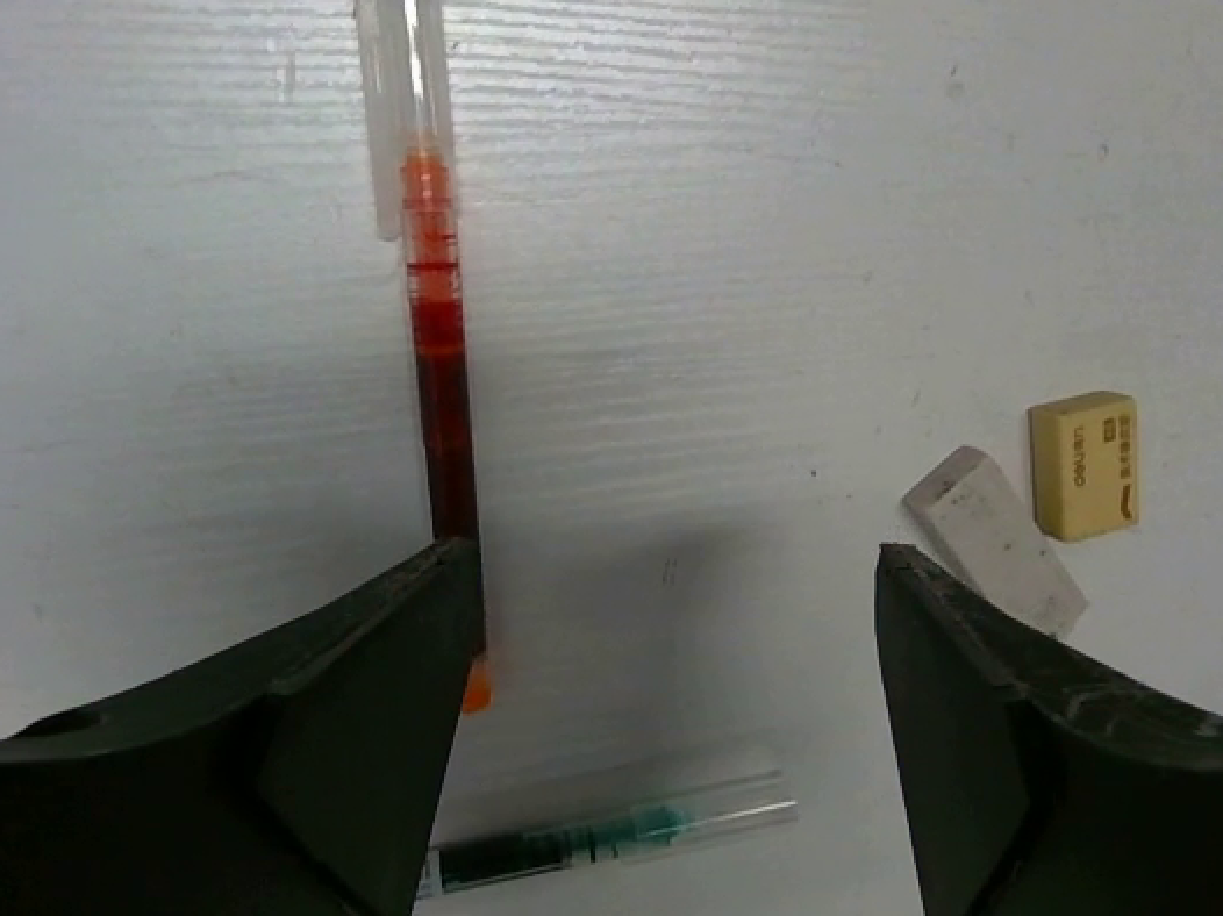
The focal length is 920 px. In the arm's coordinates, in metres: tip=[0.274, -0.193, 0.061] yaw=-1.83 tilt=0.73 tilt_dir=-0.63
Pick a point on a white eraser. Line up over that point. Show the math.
White eraser: at (968, 507)
Going straight down, the gripper lands at: (610, 491)
Error right in the picture ≈ 0.079 m
Error up in the picture ≈ -0.007 m
Picture right, in the arm's axes = (cos(yaw), sin(yaw)) = (cos(-1.83), sin(-1.83)) = (-0.256, -0.967)
Picture up, in the arm's axes = (-sin(yaw), cos(yaw)) = (0.967, -0.256)
Move = error right × picture right + error up × picture up = 0.079 × (-0.256, -0.967) + (-0.007) × (0.967, -0.256) = (-0.027, -0.075) m
Target = tip + move = (0.274, -0.193) + (-0.027, -0.075) = (0.247, -0.268) m
Distance to move = √((-0.027)² + (-0.075)²) = 0.080 m
Already lined up (within 0.02 m)? 0.080 ≥ 0.02, so no
